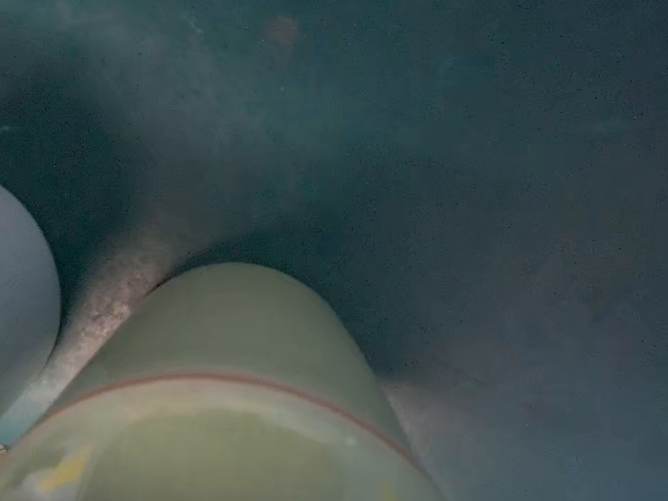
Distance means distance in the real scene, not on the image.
point-to-point distance the point at column 664, row 175–the point at column 86, row 284 - 17.3cm
lens-to-point at column 594, row 196 distance - 16.3cm
depth to the point at column 86, row 284 - 13.6cm
the point at column 613, row 7 depth estimate - 15.6cm
sensor-to-point at column 664, row 175 distance - 16.6cm
